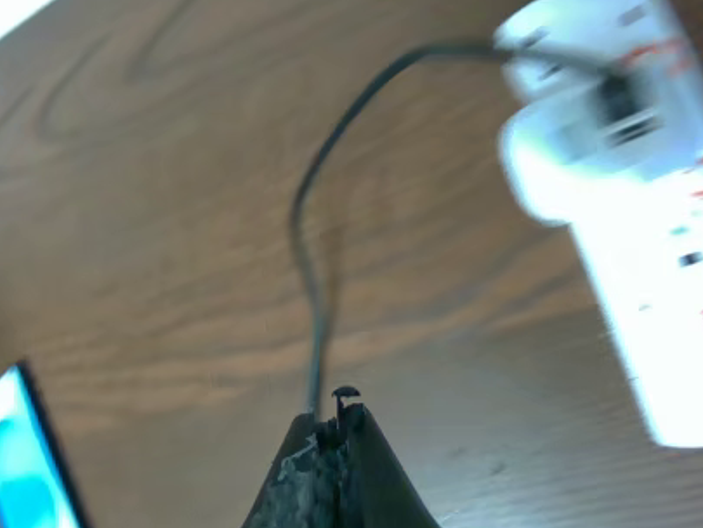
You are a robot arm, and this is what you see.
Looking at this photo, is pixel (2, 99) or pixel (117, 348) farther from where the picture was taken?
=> pixel (2, 99)
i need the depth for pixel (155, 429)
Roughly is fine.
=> about 0.37 meters
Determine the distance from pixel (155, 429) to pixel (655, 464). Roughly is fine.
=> about 0.29 meters
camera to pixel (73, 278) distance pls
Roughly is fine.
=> about 0.41 meters
